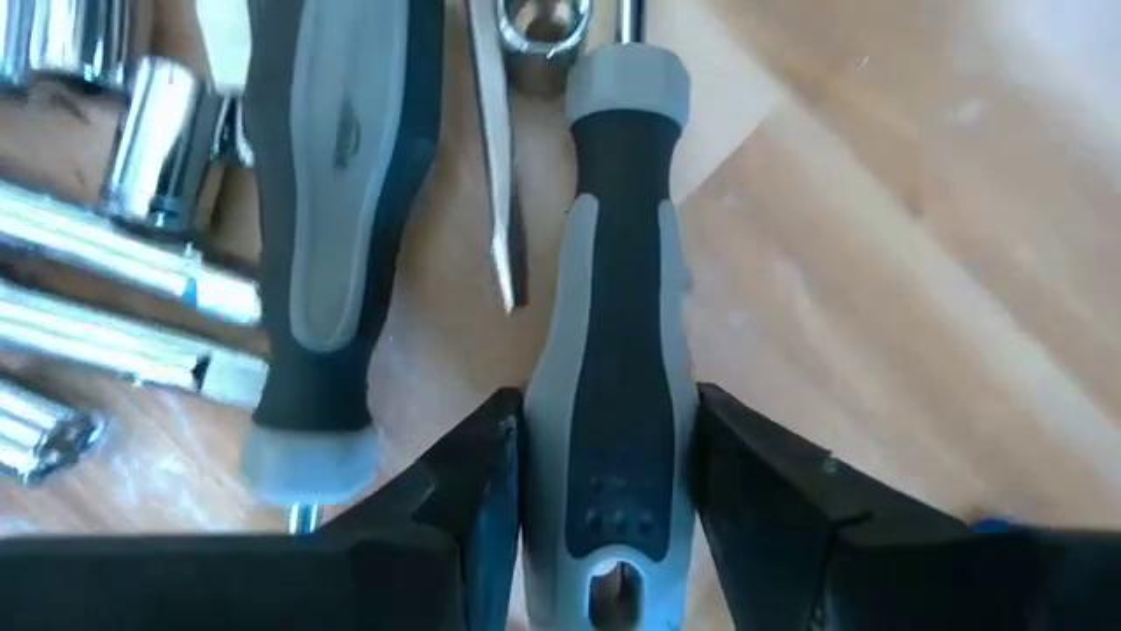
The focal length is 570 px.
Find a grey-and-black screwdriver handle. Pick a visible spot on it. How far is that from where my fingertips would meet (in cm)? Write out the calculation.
Where the fingertips would meet: at (613, 408), depth ≈ 10.9 cm
Grey-and-black screwdriver handle: at (612, 353), depth ≈ 9.1 cm
Forward = object depth - fingertip depth = 9.1 - 10.9 = -1.8 cm
Right of the fingertips ≈ -0.2 cm
Down from the fingertips ≈ -1.2 cm
Straight-line distance = √(forward² + right² + down²) = √((-1.8)² + (-0.2)² + (-1.2)²) = 2.2 cm
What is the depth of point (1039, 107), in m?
0.120
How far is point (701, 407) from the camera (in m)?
0.093
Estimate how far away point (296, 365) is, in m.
0.091
